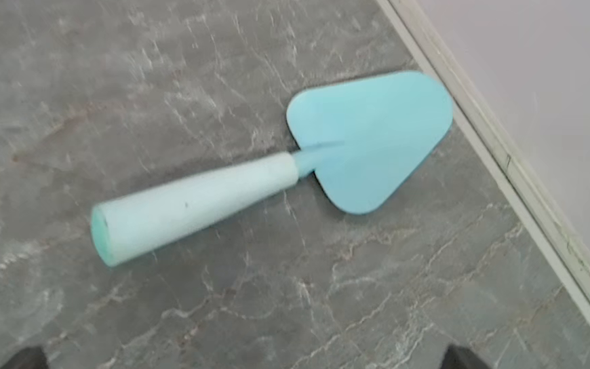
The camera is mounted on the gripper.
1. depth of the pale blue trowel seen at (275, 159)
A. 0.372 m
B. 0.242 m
B. 0.242 m
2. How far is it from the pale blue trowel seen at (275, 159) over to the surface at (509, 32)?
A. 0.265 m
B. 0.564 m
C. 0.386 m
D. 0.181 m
D. 0.181 m
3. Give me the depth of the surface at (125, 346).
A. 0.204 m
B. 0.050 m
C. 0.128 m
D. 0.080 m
A. 0.204 m
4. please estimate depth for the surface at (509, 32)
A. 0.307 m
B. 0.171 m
A. 0.307 m
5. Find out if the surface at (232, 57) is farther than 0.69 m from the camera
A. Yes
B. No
B. No
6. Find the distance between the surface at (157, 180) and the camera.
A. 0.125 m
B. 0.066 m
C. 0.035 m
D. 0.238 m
D. 0.238 m
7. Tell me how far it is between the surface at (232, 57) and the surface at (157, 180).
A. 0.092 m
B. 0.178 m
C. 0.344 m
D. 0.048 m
A. 0.092 m
